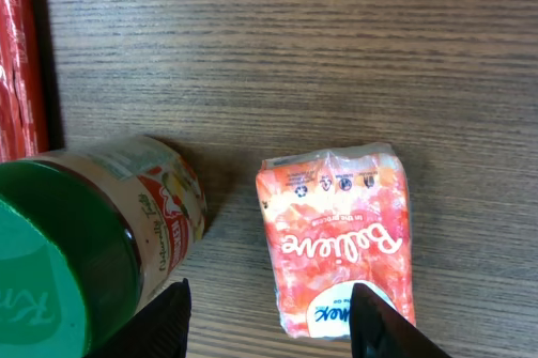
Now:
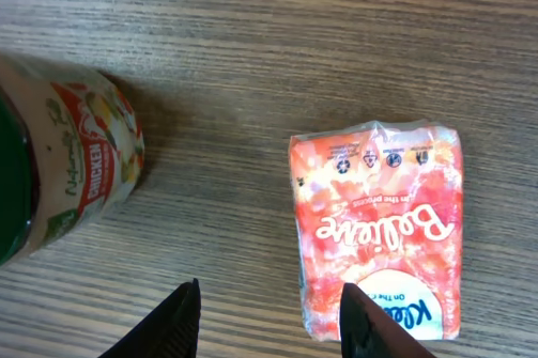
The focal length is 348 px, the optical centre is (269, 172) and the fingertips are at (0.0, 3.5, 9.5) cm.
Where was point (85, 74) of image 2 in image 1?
[155, 151]
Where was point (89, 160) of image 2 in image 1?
[172, 237]
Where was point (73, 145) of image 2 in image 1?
[161, 231]
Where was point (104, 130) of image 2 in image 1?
[179, 206]
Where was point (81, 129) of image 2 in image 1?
[165, 213]
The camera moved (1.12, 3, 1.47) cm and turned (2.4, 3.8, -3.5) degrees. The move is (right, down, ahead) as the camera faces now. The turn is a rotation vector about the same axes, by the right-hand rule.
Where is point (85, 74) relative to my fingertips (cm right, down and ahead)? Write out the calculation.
Match in image 1: (155, 151)
Lens distortion: small
Corrected for the turn = (155, 151) rotated by (-2.4, -3.8, 3.5) degrees = (130, 157)
Disparity in y = 157 - 74 = 83 px
Pixels from centre = 157 - 172 = -15 px
Depth = (focal length * move down - pixels from centre * move ahead) / disparity = (348 * 3 - (-15) * 1.47) / 83 = (1044 - (-22.05)) / 83 = 1066.05 / 83 = 12.8 cm
Right of the camera = (x - centre x) * depth / focal length = (85 - 269) * 12.8 / 348 = -6.8 cm
Down from the camera = (y - centre y) * depth / focal length = (74 - 172) * 12.8 / 348 = -3.6 cm
From the fingertips = (right, down, depth) - fingertips = (-6.8, -3.6, 12.8) - (0.0, 3.5, 9.5) = (-6.8, -7.1, 3.3) cm
Between the fingers? no
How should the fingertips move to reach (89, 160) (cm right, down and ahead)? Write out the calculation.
Match in image 1: (172, 237)
Lens distortion: small
Corrected for the turn = (172, 237) rotated by (-2.4, -3.8, 3.5) degrees = (141, 247)
Disparity in y = 247 - 160 = 87 px
Pixels from centre = 247 - 172 = 75 px
Depth = (focal length * move down - pixels from centre * move ahead) / disparity = (348 * 3 - 75 * 1.47) / 87 = (1044 - 110.25) / 87 = 933.75 / 87 = 10.7 cm
Right of the camera = (x - centre x) * depth / focal length = (89 - 269) * 10.7 / 348 = -5.5 cm
Down from the camera = (y - centre y) * depth / focal length = (160 - 172) * 10.7 / 348 = -0.4 cm
From the fingertips = (right, down, depth) - fingertips = (-5.5, -0.4, 10.7) - (0.0, 3.5, 9.5) = (-5.5, -3.9, 1.2) cm
Between the fingers? no
